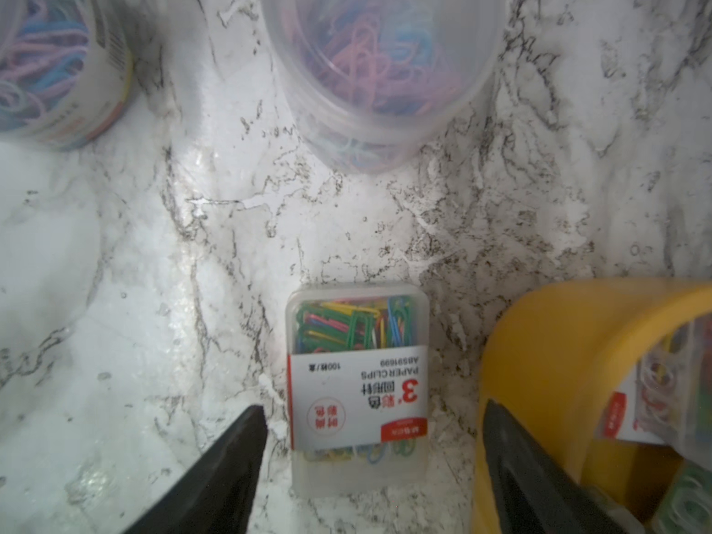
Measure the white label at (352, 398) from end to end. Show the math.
Real span ≈ 4.8 cm
Edges: (291, 403), (427, 394)
Span in pixels = √((427 − 291)² + (403 − 394)²) = 136 px
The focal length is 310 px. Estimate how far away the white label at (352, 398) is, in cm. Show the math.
Depth = focal length × real span / span in pixels = 310 × 4.8 / 136 = 10.9 cm
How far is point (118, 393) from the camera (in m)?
0.12
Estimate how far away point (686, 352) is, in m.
0.10
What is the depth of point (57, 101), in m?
0.09
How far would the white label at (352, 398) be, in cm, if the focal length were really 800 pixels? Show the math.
Depth = focal length × real span / span in pixels = 800 × 4.8 / 136 = 28.2 cm
